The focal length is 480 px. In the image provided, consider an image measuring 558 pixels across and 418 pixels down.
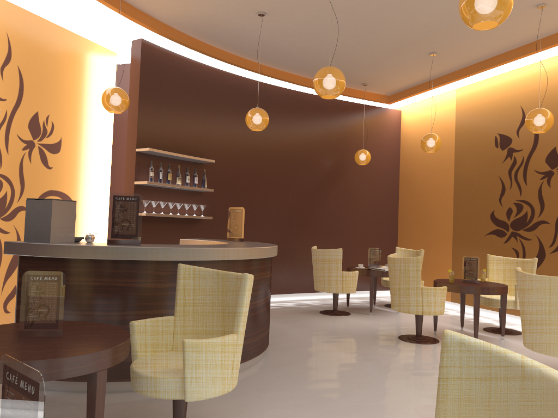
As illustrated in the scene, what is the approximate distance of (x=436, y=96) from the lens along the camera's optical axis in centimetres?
907

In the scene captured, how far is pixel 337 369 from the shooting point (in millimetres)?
4453

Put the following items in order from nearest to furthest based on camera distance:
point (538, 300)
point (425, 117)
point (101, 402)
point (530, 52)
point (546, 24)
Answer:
point (101, 402) → point (538, 300) → point (546, 24) → point (530, 52) → point (425, 117)

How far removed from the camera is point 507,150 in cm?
754

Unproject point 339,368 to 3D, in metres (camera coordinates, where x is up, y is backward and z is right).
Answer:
(-1.48, -4.47, 0.56)

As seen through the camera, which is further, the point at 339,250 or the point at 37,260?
the point at 339,250

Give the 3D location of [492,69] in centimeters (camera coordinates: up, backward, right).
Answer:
(218, -755, 333)

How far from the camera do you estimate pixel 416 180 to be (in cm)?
945

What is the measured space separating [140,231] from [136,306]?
59cm

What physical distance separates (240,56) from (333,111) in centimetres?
232

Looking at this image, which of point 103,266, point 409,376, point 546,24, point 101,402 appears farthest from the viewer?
point 546,24

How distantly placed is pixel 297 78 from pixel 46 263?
601 cm

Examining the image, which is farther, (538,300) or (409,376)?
(409,376)

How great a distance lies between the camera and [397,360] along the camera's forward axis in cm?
486

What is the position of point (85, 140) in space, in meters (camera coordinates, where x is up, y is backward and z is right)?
(0.95, -6.71, -2.69)

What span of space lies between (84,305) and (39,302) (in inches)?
45.6

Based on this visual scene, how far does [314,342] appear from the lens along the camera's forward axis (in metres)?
5.46

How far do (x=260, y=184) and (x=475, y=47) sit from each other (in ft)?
12.9

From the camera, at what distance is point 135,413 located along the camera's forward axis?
10.6 feet

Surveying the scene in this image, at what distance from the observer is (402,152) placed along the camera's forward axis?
9.88 m

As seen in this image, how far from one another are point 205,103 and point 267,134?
1.35m

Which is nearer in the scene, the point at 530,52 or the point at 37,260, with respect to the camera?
the point at 37,260

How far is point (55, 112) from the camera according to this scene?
625cm
